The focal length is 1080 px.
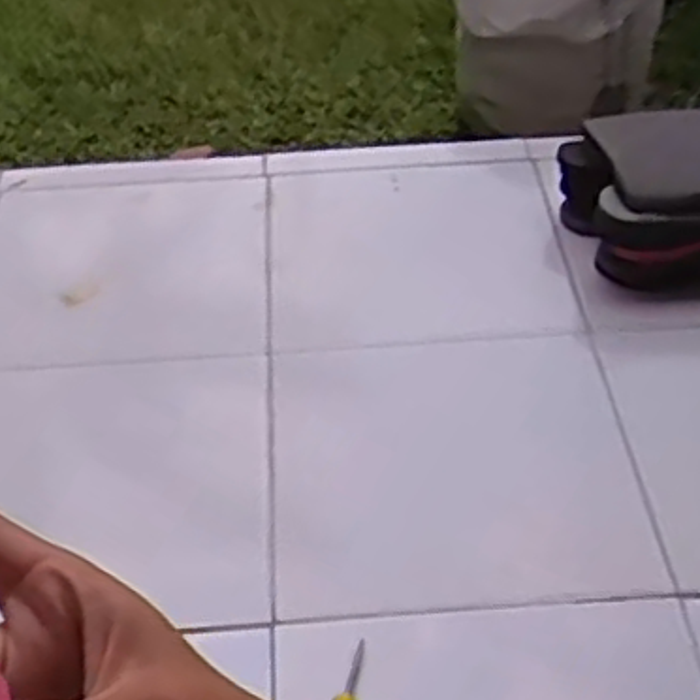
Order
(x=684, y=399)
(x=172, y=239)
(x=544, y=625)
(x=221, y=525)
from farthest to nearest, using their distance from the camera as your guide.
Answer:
(x=172, y=239) → (x=221, y=525) → (x=684, y=399) → (x=544, y=625)

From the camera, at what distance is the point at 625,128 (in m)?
1.32

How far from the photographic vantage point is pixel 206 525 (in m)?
1.38

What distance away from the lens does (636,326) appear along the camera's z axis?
1271 mm

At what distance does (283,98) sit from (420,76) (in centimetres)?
28.2

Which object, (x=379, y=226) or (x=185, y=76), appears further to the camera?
(x=185, y=76)

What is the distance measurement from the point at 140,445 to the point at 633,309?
620 millimetres

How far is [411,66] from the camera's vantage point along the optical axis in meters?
2.25

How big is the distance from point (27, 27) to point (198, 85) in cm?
47.8

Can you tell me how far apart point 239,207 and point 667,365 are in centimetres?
62.1

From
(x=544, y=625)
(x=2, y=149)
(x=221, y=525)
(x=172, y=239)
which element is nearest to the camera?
(x=544, y=625)

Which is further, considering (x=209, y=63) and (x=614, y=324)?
(x=209, y=63)

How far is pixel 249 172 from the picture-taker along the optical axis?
59.83 inches

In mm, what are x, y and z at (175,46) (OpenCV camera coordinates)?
(-353, -616, 2236)

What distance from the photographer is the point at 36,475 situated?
1346mm

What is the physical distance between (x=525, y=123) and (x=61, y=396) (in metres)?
1.08

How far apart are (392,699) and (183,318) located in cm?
76.7

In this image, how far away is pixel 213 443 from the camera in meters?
1.33

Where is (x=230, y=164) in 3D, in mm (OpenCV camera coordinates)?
(-167, -259, 1534)

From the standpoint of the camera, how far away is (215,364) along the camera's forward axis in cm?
128.4

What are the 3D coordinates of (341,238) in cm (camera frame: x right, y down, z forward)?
(-1.1, -15.1, 147.2)

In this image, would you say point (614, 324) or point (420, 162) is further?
point (420, 162)

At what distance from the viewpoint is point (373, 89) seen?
214.4 cm
